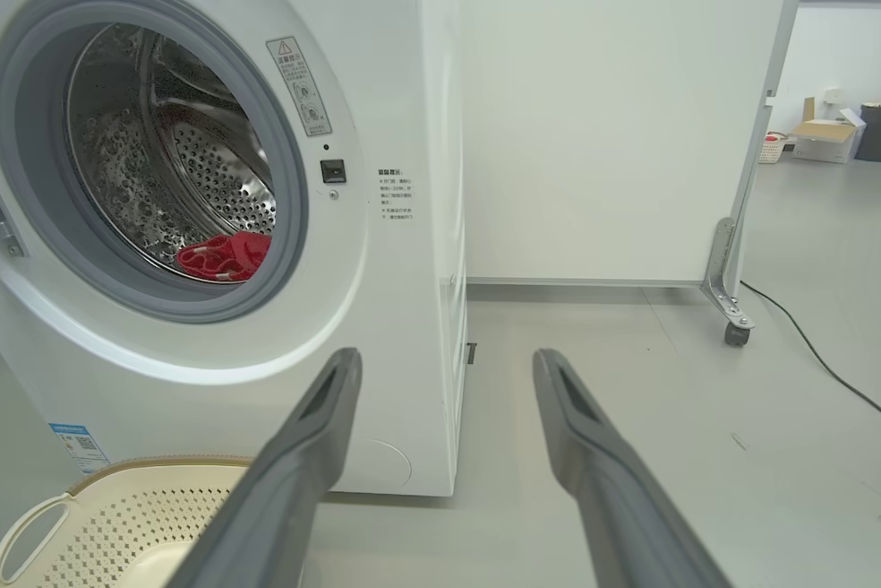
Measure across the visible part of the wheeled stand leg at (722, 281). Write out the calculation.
Real size: about 24.9 cm
Edge pixels: (714, 236), (735, 345)
Size in the image = sqrt((735 - 714)^2 + (345 - 236)^2) = 111 px
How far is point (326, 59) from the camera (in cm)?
35.0
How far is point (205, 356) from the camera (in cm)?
52.3
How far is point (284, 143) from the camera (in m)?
0.388
